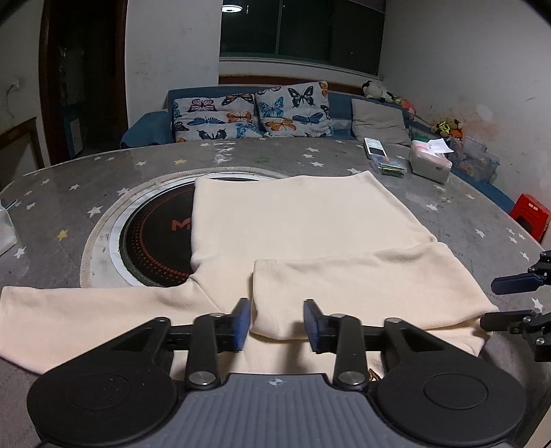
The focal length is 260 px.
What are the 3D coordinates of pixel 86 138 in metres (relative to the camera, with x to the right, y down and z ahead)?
(-2.646, -1.449, 2.617)

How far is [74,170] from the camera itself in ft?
1.333

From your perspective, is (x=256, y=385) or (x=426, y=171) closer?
(x=256, y=385)

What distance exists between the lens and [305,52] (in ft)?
7.611

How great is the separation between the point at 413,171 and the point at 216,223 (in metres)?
0.441

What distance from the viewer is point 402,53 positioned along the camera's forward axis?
213.0cm

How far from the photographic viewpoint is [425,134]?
1.991 meters

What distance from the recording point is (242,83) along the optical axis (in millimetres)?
1927

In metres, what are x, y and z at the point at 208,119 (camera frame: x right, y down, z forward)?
(-0.485, -0.862, 1.611)

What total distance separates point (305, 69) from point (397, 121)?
1101 millimetres

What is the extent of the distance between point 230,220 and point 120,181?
0.241m

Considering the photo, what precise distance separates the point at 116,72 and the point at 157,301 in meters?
2.198

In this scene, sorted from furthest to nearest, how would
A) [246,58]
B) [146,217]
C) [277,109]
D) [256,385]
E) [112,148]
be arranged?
1. [112,148]
2. [246,58]
3. [277,109]
4. [146,217]
5. [256,385]

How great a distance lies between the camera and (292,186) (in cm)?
35.9

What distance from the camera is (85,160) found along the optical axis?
1.489ft

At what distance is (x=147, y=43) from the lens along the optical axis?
134.5 cm

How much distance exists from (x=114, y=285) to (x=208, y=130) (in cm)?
162.0

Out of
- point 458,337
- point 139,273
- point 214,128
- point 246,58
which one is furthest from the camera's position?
point 246,58

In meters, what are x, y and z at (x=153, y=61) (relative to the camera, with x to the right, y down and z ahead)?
(-0.967, -1.415, 1.464)

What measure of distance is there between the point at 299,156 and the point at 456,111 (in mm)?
2345

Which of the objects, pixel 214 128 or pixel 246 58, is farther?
pixel 246 58

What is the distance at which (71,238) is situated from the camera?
240 millimetres

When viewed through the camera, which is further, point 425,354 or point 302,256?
point 302,256
